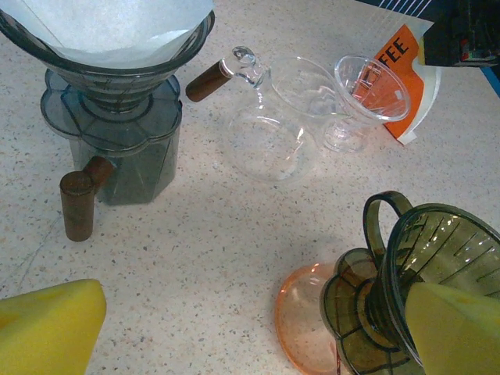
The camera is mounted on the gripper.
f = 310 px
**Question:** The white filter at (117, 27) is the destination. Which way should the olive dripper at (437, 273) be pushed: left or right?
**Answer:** left

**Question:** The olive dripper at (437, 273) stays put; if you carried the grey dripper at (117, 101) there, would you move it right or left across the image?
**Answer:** right

